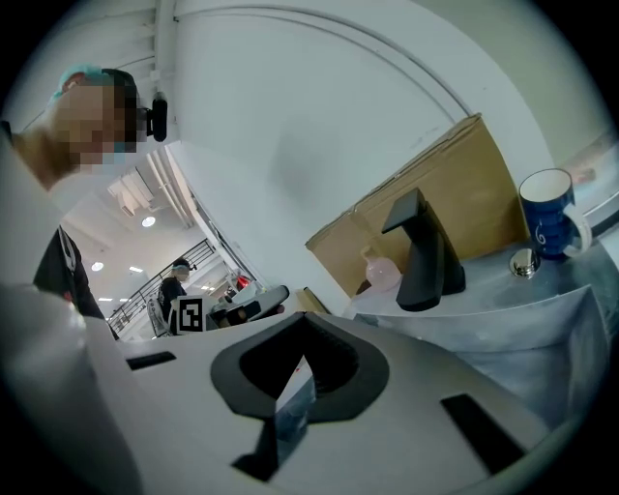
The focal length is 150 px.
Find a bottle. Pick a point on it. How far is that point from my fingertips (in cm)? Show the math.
Where the fingertips would meet: pixel (299, 311), depth ≈ 10.7 cm
Bottle: pixel (383, 276), depth ≈ 31.8 cm
Ahead = object depth - fingertip depth = 31.8 - 10.7 = 21.1 cm
Right of the fingertips ≈ 18.3 cm
Down from the fingertips ≈ 2.5 cm
Distance = sqrt(ahead^2 + right^2 + down^2) = sqrt(21.1^2 + 18.3^2 + 2.5^2) = 28.0 cm
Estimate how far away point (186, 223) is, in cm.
524.2
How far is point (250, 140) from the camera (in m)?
0.482
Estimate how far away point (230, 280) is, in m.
4.530
